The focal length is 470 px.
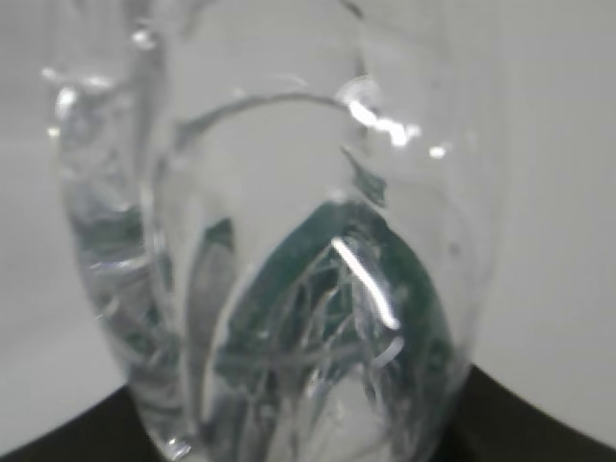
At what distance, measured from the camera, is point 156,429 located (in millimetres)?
65

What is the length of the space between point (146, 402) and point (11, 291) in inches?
7.72

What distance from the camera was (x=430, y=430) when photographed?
0.076m

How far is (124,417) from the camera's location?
6.8cm

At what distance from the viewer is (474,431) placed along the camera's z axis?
64 millimetres

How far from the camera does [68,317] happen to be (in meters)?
0.262

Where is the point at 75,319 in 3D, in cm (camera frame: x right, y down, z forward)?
(-13.1, 5.9, 26.6)

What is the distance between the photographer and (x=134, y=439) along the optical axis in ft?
0.205

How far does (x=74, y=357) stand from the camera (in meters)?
0.267

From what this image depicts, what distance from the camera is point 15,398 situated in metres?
0.235

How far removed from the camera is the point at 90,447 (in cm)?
6.1

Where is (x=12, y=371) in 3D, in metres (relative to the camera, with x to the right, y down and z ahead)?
(-0.146, 0.077, 0.233)

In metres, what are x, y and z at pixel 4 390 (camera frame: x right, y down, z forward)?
(-0.148, 0.085, 0.229)

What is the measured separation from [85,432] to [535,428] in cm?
6.1

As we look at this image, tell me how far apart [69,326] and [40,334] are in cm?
1.8

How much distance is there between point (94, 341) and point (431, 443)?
255 mm
